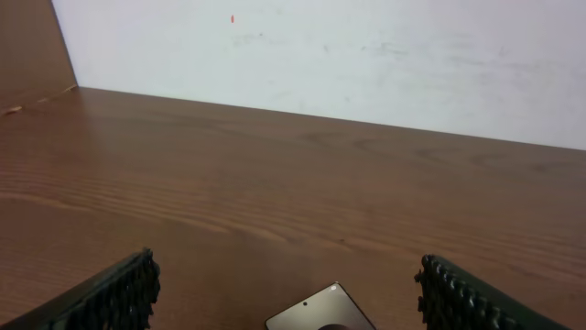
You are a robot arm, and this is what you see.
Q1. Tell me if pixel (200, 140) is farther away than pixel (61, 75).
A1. No.

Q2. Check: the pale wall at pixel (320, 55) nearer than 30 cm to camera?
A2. No.

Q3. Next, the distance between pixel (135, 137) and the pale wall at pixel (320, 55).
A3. 36.2 cm.

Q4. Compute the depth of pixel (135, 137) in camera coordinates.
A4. 48.9 cm.

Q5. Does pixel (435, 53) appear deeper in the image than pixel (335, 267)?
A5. Yes.

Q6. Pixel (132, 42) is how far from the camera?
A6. 61.1 cm.

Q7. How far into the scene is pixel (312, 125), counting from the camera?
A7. 58.3 cm.

